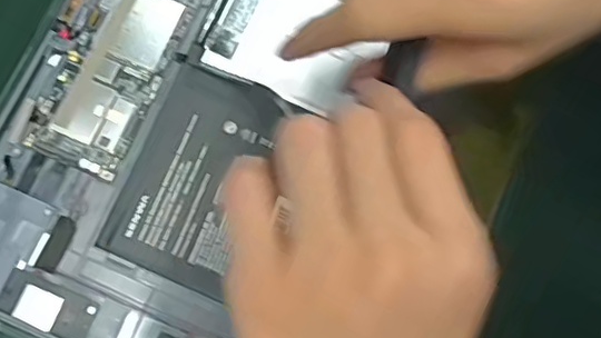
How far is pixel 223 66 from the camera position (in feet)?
0.992

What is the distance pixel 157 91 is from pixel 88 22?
0.048 m

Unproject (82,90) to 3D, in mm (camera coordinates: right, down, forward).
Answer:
(-101, -36, 286)

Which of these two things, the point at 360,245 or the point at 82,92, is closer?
the point at 360,245

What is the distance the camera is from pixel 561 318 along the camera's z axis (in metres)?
0.349

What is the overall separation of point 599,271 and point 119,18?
270 millimetres

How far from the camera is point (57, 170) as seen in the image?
276mm

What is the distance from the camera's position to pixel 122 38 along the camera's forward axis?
297mm

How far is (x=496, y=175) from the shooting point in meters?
0.358

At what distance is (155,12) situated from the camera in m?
0.302

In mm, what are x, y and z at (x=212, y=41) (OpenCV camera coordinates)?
(-43, -62, 305)

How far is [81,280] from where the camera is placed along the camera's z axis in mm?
268

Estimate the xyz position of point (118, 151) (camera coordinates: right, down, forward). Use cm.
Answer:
(-8.3, -0.8, 28.3)

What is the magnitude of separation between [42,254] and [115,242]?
3.1cm

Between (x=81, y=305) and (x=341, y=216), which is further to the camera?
(x=81, y=305)

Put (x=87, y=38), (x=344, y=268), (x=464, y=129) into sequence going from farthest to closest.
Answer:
(x=464, y=129)
(x=87, y=38)
(x=344, y=268)

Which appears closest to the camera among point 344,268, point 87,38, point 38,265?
point 344,268

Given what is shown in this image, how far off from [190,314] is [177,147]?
0.073 meters

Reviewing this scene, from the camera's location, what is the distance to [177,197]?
283 millimetres

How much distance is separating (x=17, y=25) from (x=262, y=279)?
218mm

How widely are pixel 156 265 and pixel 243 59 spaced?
0.343 feet

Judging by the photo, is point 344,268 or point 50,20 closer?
point 344,268

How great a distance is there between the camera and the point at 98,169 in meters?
0.279
